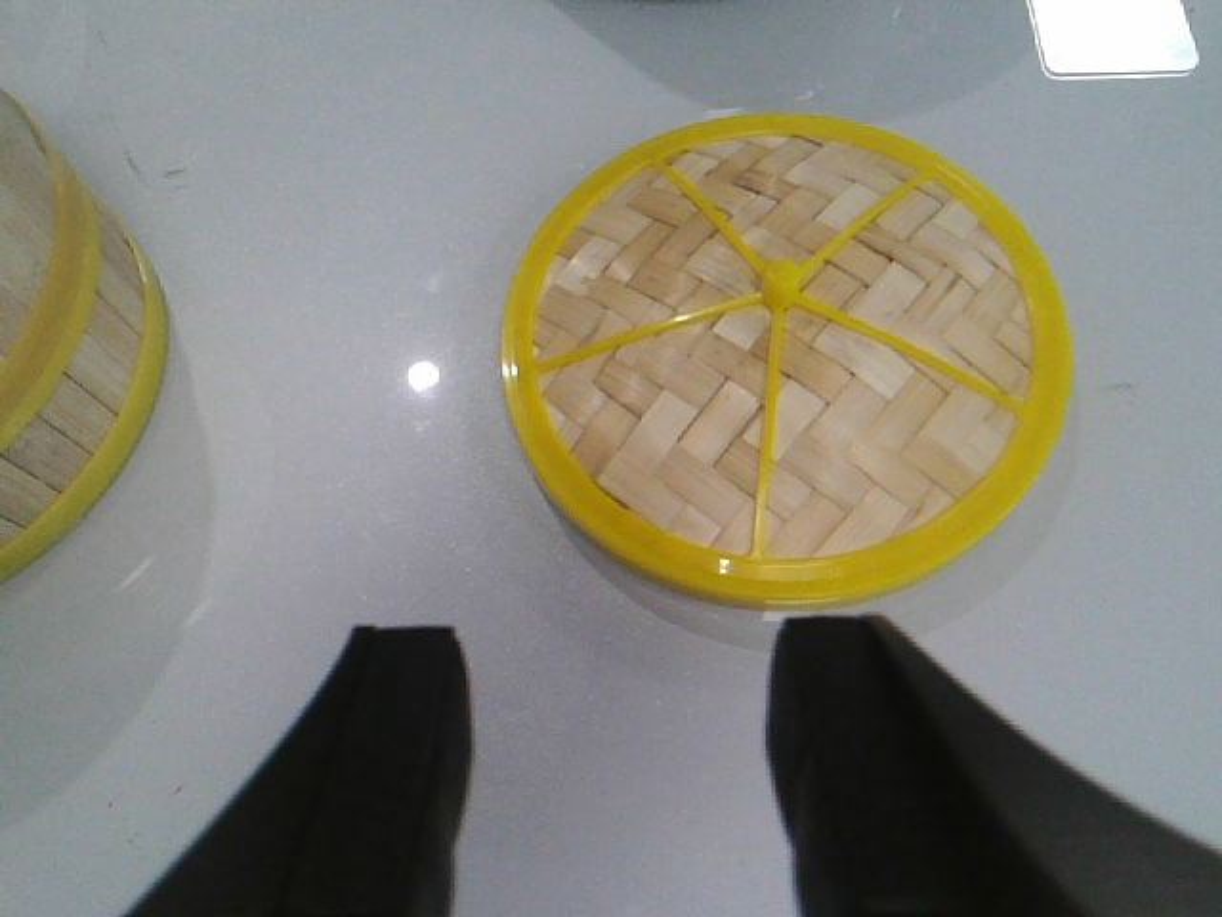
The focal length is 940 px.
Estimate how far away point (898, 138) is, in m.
0.41
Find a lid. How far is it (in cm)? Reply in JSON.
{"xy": [787, 367], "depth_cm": 34.2}
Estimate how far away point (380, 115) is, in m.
0.46
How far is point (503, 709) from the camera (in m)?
0.33
